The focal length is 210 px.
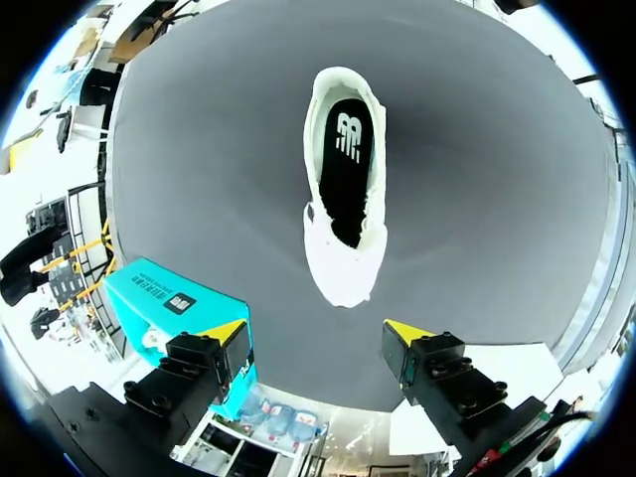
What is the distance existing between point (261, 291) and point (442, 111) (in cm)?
41.9

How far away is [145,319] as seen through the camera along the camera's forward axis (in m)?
0.28

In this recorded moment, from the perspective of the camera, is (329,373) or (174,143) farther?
(329,373)

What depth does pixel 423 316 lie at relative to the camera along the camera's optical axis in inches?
12.17

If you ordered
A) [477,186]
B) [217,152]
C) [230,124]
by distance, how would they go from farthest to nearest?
[217,152]
[230,124]
[477,186]

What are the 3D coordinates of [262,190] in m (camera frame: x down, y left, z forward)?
(-0.082, 0.082, 0.309)

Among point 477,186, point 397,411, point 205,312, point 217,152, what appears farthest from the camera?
point 397,411

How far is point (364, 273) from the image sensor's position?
0.722ft

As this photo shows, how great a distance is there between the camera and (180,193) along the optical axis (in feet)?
1.16

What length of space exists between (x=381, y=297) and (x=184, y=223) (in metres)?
0.40

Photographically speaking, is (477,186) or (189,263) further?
(189,263)

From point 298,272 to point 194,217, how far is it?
0.23 metres

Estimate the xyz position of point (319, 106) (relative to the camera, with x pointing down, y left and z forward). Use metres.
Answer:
(-0.140, -0.003, 0.183)

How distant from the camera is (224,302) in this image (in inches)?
14.92

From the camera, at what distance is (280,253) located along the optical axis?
33.6cm

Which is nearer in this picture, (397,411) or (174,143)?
(174,143)

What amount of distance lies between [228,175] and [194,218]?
0.12m

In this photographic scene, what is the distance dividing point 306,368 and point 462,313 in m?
0.35

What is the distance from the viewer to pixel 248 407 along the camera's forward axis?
5.256 feet

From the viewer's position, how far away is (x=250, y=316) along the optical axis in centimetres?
40.2

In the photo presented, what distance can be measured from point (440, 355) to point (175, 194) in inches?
18.70

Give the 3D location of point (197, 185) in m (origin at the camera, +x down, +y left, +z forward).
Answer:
(-0.109, 0.223, 0.338)

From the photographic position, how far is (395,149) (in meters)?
0.25
